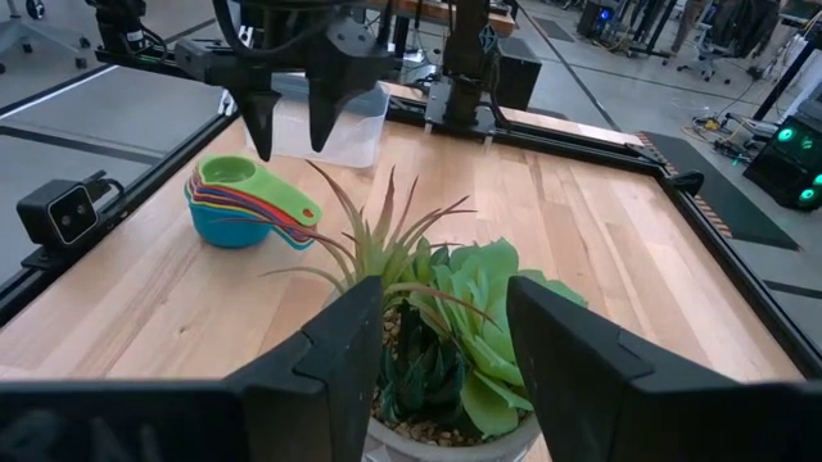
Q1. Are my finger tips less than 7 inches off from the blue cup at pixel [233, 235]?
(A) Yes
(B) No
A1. B

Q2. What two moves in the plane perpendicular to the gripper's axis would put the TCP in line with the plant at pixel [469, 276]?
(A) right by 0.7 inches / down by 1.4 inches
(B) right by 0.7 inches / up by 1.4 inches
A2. A

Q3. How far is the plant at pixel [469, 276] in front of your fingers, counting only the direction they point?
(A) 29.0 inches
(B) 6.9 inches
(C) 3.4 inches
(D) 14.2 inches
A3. C

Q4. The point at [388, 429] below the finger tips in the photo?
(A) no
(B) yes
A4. B

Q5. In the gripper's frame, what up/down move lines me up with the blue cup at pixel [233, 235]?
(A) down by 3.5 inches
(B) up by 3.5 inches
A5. A

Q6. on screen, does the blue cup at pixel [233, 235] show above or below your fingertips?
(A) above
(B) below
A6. A

